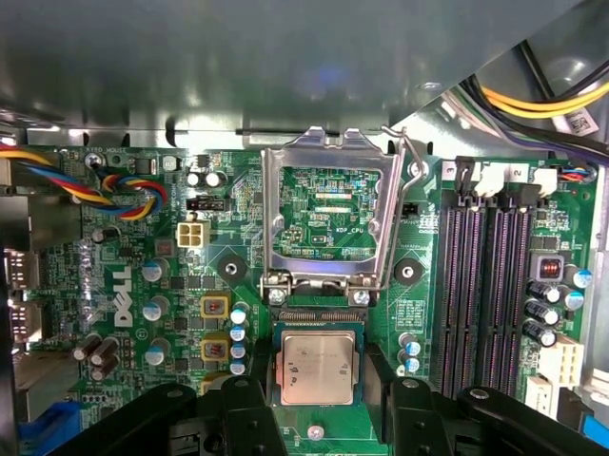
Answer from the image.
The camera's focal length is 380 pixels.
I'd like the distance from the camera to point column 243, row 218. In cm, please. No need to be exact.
About 16 cm

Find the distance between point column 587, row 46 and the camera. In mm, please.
About 161 mm

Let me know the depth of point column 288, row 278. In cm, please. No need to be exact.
About 16 cm

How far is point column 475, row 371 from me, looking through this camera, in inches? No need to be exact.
About 7 in

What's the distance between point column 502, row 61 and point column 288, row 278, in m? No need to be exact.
About 0.13 m

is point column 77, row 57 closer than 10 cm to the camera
Yep

